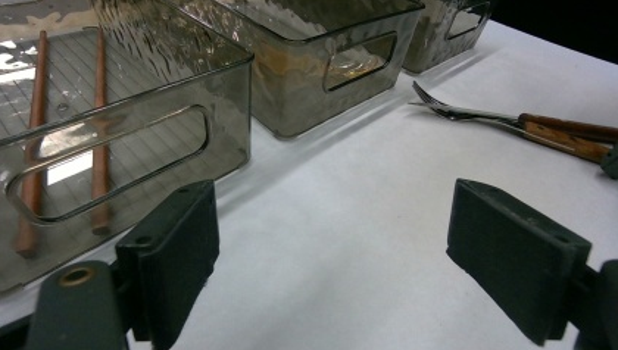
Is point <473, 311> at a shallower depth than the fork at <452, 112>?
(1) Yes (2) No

(1) Yes

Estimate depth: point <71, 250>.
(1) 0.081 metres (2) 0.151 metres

(2) 0.151 metres

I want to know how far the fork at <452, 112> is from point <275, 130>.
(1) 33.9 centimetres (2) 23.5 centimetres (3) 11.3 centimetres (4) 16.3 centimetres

(4) 16.3 centimetres

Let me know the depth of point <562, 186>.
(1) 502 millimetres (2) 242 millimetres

(2) 242 millimetres

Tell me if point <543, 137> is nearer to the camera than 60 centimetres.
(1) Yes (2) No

(1) Yes

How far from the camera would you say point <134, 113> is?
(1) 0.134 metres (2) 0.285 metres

(1) 0.134 metres

